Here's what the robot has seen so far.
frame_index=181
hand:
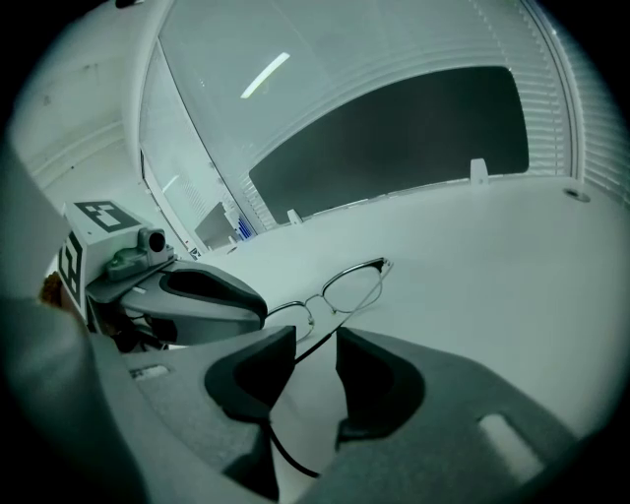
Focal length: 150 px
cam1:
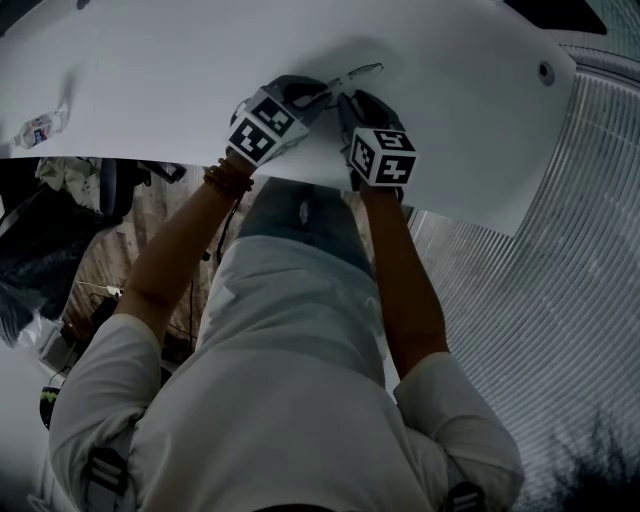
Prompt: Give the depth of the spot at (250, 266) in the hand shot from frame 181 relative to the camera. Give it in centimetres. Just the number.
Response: 41.5

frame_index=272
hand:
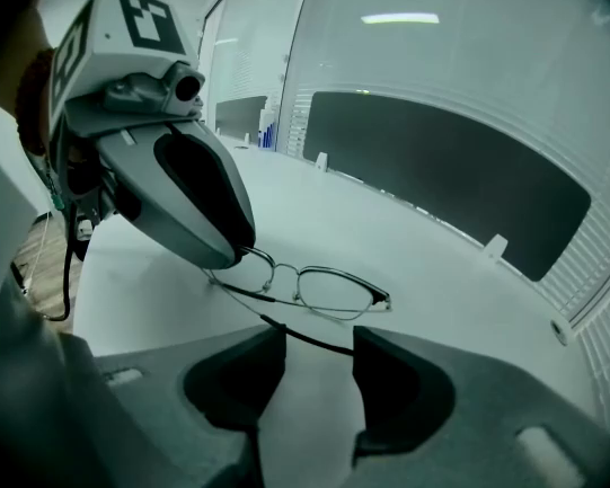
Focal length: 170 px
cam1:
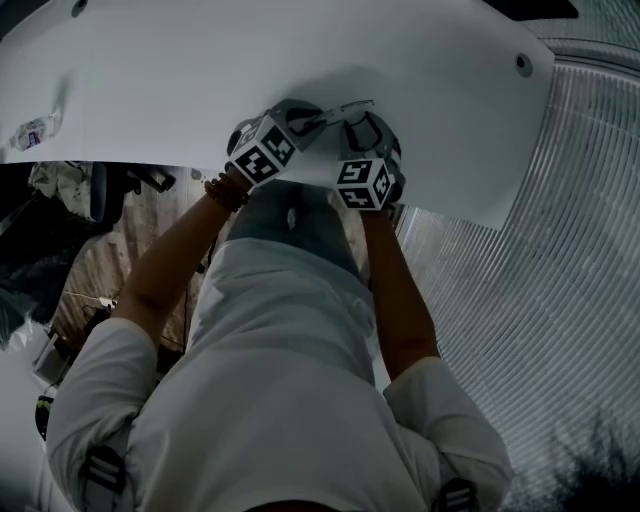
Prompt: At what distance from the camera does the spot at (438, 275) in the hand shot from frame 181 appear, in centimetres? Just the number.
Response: 13.6

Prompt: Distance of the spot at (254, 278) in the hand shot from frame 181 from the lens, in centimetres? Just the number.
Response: 34.4

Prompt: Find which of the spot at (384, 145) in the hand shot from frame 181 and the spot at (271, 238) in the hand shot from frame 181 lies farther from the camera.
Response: spot at (271, 238) in the hand shot from frame 181

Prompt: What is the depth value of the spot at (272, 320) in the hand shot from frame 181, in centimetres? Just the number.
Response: 20.3

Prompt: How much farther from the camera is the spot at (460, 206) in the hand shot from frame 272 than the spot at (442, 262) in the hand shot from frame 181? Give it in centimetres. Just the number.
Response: 14.6

